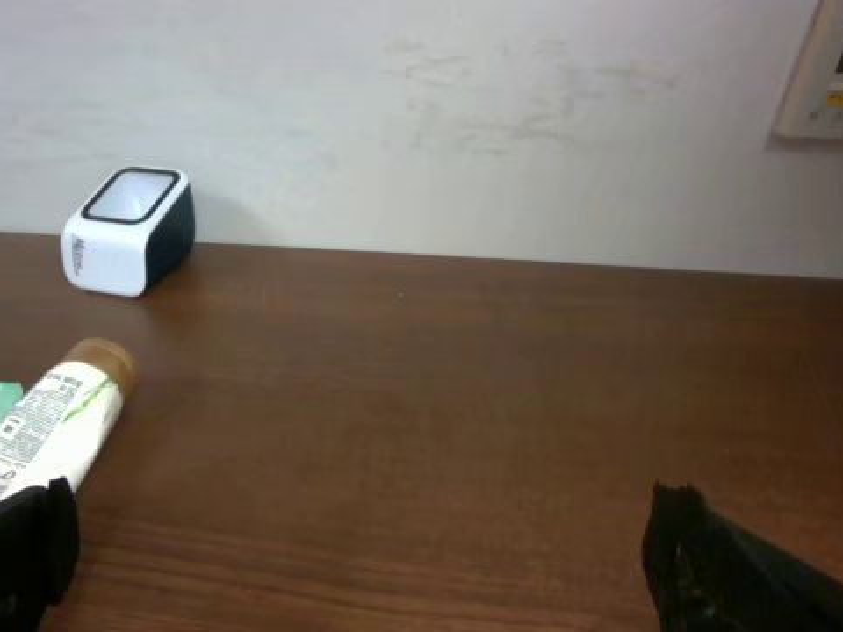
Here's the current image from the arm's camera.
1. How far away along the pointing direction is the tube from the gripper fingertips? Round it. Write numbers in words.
Seventeen centimetres.
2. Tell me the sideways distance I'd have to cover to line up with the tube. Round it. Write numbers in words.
Sixteen centimetres left.
